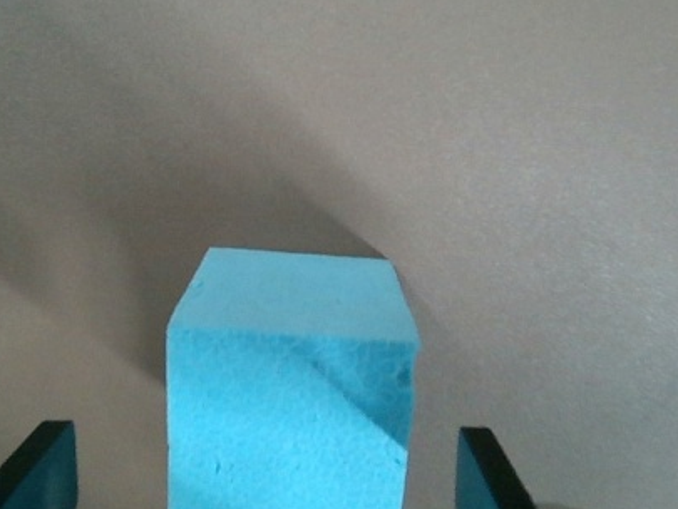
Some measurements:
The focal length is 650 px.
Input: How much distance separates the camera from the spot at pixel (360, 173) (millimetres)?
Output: It's about 201 mm away.
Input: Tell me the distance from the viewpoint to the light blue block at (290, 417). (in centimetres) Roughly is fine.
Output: It's about 16 cm away.
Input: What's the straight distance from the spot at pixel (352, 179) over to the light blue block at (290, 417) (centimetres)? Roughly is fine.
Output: Roughly 8 cm in a straight line.
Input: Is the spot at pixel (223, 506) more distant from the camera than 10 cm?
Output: yep
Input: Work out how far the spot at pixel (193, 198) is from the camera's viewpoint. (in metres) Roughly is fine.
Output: Its depth is about 0.20 m.
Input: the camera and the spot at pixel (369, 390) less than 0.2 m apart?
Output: yep
